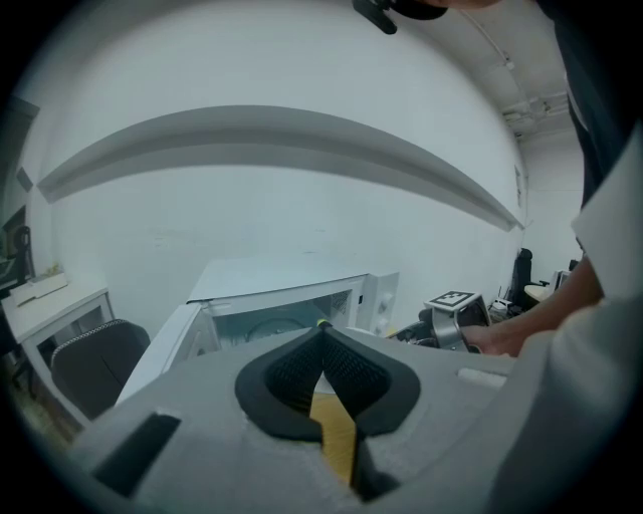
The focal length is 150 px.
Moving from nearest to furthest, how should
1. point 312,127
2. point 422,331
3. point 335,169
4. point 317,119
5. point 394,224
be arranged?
point 422,331 < point 317,119 < point 312,127 < point 335,169 < point 394,224

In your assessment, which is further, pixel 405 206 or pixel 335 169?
pixel 405 206

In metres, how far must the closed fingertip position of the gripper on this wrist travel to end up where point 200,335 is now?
0.179

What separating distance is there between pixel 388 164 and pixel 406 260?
1.684 ft

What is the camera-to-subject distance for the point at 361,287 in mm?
351

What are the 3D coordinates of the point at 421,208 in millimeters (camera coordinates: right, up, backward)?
(555, 266, -746)

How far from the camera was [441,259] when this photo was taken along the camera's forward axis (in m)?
0.861

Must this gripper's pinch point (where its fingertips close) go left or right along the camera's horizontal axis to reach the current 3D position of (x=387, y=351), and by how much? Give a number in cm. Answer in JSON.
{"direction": "right", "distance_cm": 2.7}

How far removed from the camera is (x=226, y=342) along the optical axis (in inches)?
13.18

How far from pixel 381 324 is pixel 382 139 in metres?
0.681

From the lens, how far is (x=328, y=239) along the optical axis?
2.076 feet

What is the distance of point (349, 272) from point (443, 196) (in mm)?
941

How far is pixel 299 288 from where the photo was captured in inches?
10.35

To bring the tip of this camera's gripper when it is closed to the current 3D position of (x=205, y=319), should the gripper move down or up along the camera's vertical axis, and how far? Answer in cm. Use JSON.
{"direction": "down", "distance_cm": 3.9}

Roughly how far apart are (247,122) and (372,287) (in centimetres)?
69.4

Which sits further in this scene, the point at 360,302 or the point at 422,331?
the point at 360,302

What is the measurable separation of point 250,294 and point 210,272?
0.523 ft

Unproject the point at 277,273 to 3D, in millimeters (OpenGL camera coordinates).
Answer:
(-98, -40, -321)

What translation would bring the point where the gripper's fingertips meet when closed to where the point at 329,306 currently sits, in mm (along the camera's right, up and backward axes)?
(10, -96, -316)

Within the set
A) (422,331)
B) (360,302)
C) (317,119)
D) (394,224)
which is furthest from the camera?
(394,224)

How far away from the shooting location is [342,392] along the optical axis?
0.080 metres

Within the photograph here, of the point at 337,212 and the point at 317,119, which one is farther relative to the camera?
the point at 337,212

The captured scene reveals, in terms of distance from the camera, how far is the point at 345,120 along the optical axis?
1.384 ft

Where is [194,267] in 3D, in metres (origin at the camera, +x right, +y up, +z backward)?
(-0.516, -0.049, -0.503)

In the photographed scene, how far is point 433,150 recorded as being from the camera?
1.721ft

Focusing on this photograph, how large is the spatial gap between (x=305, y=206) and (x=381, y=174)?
0.403 m

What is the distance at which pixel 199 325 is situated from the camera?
154mm
